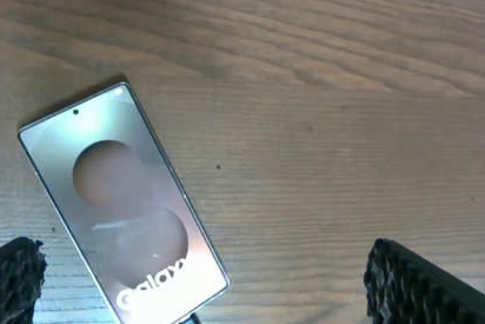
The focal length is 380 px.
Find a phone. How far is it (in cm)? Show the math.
Pixel: (99, 159)
Edges: (73, 239), (180, 184)
Size in the image = √((180 - 73)² + (239 - 184)²) = 120 px
Actual size ≈ 8.1 cm
Depth = focal length × actual size / size in the image = 380 × 8.1 / 120 = 25.6 cm
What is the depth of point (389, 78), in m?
0.350
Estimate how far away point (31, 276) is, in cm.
9.3
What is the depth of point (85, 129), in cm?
26.0
